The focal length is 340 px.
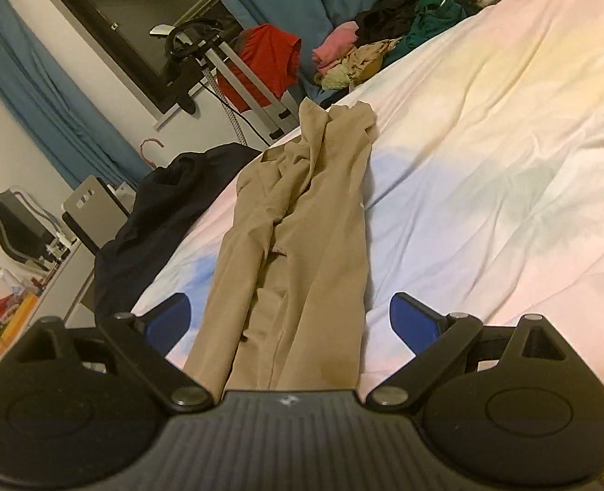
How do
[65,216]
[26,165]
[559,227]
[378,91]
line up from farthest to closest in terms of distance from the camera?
[26,165] > [65,216] > [378,91] > [559,227]

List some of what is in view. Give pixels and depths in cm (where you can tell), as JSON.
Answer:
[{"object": "trousers", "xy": [308, 244], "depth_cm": 36.0}, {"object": "dark navy garment", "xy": [156, 216], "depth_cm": 62.2}, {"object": "stand", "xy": [248, 86]}]

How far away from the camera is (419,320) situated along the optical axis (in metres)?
0.11

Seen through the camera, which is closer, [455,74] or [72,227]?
[455,74]

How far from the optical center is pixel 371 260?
32.0 cm

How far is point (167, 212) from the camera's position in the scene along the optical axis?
0.63m

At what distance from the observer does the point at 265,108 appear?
1252 mm

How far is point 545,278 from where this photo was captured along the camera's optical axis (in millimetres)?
191

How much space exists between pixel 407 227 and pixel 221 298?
0.22 m

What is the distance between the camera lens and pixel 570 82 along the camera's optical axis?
27.1 cm

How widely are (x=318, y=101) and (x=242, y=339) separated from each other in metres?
1.17

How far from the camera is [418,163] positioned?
36.6cm

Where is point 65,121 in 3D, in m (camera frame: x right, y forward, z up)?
(-1.355, 1.520, 0.680)

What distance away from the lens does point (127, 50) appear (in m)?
1.50

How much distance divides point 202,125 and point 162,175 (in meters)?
1.21

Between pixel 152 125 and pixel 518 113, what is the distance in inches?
71.64

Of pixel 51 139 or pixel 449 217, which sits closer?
pixel 449 217

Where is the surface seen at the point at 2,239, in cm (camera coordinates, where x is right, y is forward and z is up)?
(-141.1, 116.1, -0.9)
